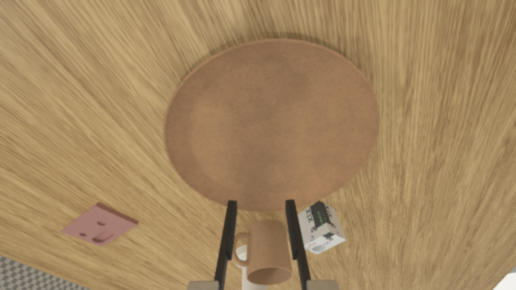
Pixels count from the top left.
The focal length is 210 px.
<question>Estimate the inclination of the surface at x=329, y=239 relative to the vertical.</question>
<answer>90 deg</answer>
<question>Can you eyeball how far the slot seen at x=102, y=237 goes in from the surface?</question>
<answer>0.7 cm</answer>
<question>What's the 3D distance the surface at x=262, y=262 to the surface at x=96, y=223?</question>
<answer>30.7 cm</answer>
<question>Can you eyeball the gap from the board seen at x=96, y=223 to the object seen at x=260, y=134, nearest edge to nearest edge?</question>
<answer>16.7 cm</answer>
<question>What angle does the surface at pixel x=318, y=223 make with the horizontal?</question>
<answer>90 deg</answer>
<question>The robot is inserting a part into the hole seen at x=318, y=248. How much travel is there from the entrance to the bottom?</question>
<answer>0.8 cm</answer>
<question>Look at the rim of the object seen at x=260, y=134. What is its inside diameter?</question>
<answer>26.8 cm</answer>
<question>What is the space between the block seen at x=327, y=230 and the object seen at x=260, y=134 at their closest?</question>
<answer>3.1 cm</answer>
